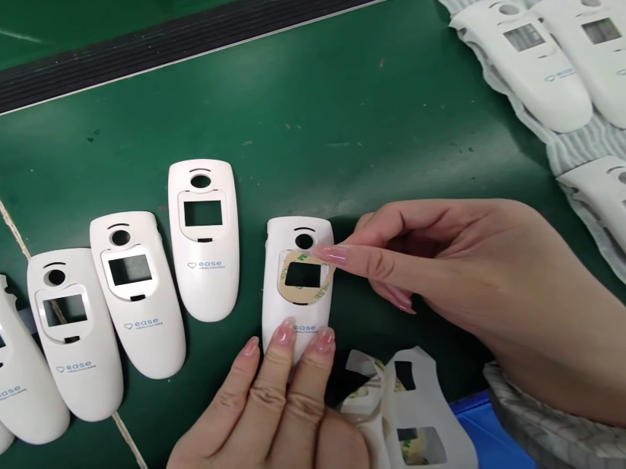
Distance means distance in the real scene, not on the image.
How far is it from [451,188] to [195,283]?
197mm

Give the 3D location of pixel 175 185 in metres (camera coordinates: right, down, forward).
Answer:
(-0.081, -0.041, 0.127)

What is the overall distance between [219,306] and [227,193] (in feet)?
0.308

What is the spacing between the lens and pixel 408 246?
17.0cm

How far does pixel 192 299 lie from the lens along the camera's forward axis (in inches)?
5.20

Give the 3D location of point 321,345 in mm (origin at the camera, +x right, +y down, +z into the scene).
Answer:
(4, 83, 147)

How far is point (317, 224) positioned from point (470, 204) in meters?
0.069

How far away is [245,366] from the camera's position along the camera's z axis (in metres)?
0.123

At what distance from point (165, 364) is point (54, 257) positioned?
0.357 feet

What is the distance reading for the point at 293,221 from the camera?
0.157 metres

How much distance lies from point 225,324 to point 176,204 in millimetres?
108

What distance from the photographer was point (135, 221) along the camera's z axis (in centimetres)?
11.7

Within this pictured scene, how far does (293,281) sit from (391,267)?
0.218 ft

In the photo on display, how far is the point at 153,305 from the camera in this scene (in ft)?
0.387

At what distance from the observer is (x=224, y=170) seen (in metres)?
0.142

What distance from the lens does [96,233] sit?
0.107 m

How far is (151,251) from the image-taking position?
0.390 ft

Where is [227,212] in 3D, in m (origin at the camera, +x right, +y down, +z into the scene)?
(-0.050, -0.018, 0.139)
